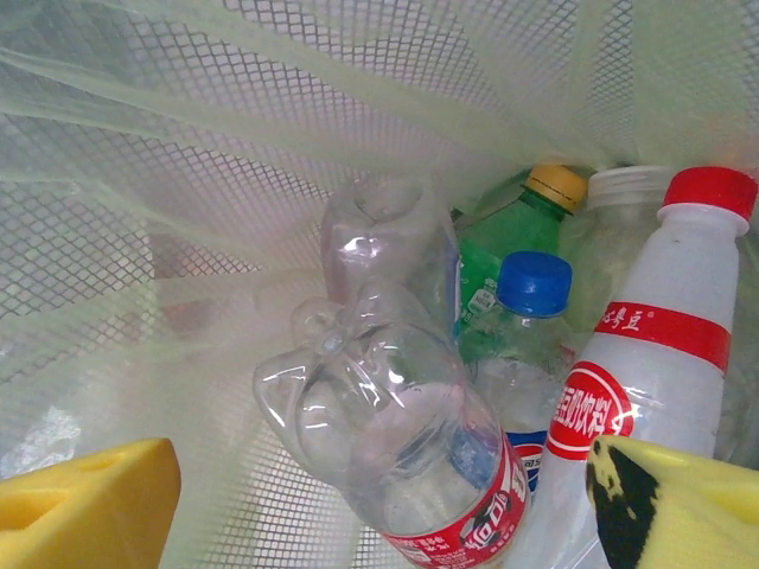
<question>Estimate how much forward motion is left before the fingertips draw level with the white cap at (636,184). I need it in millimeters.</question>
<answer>137</answer>
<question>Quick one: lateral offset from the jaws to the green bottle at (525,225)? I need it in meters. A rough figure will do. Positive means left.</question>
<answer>-0.08</answer>
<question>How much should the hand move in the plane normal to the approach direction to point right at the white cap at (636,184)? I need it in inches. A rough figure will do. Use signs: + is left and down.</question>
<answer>-4, -1</answer>
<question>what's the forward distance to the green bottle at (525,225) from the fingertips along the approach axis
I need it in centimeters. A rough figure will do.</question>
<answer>17</answer>
